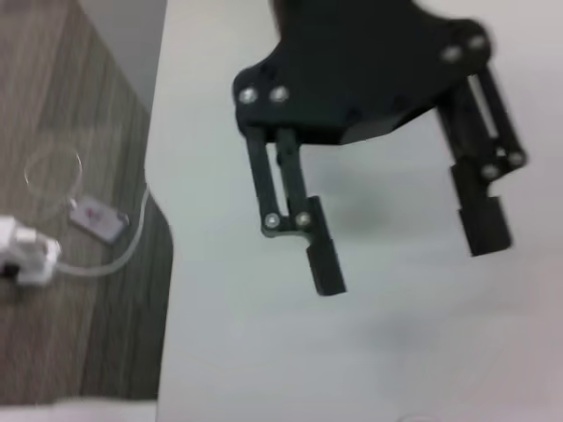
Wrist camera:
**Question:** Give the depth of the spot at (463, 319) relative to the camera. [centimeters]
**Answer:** 25.1cm from the camera.

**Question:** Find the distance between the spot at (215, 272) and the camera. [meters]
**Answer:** Somewhere near 0.285m.

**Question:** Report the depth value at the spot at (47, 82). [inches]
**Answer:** It's roughly 59.7in from the lens.

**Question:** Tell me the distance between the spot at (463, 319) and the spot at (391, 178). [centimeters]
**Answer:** About 8.5cm.

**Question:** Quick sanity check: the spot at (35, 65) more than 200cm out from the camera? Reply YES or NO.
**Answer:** NO

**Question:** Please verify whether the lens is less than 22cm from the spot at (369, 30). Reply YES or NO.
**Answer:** YES

